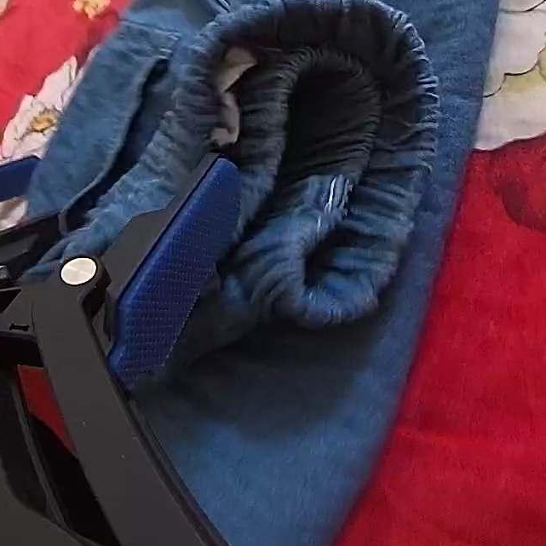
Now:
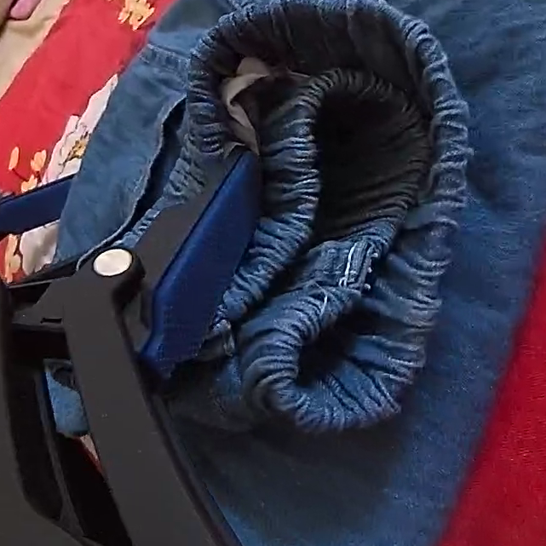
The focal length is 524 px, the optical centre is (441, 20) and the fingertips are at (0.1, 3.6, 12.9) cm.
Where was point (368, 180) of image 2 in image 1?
[331, 130]
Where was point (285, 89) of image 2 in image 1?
[263, 62]
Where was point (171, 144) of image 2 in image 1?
[148, 105]
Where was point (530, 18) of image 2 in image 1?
out of view
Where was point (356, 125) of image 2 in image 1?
[318, 87]
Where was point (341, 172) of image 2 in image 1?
[304, 124]
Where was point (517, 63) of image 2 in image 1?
[445, 30]
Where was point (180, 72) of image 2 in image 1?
[152, 45]
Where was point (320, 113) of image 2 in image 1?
[295, 85]
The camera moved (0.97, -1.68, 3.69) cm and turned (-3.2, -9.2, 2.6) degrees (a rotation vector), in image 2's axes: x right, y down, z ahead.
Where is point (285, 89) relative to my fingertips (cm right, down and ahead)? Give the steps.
Match in image 1: (263, 62)
Lens distortion: small
With the camera's turn undone = (263, 62) rotated by (3.2, 9.2, -2.6) degrees = (354, 37)
Disparity in x = 354 - 285 = 69 px
Pixels from centre = 354 - 441 = -87 px
Depth = (focal length * move right - pixels from centre * move ahead) / disparity = (524 * 0.97 - (-87) * 3.69) / 69 = (508.28 - (-321.03)) / 69 = 829.31 / 69 = 12.0 cm
Right of the camera = (x - centre x) * depth / focal length = (285 - 441) * 12.0 / 524 = -3.6 cm
Down from the camera = (y - centre y) * depth / focal length = (89 - 20) * 12.0 / 524 = 1.6 cm
Offset = (right, down, depth) - fingertips = (-3.6, 1.6, 12.0) - (0.1, 3.6, 12.9) = (-3.7, -2.0, -0.9) cm
Is that point where the fingertips would close? no
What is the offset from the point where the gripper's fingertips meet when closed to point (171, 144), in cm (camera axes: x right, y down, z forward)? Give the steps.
Match in image 1: (148, 105)
Lens distortion: noticeable, but triangulation still works here
With the camera's turn undone = (148, 105) rotated by (3.2, 9.2, -2.6) degrees = (255, 81)
Disparity in x = 255 - 171 = 84 px
Pixels from centre = 255 - 441 = -186 px
Depth = (focal length * move right - pixels from centre * move ahead) / disparity = (524 * 0.97 - (-186) * 3.69) / 84 = (508.28 - (-686.34)) / 84 = 1194.62 / 84 = 14.2 cm
Right of the camera ~ -8.3 cm
Down from the camera ~ 3.8 cm
Offset = (right, down, depth) - fingertips = (-8.3, 3.8, 14.2) - (0.1, 3.6, 12.9) = (-8.4, 0.2, 1.3) cm
Is that point where the fingertips would close? no
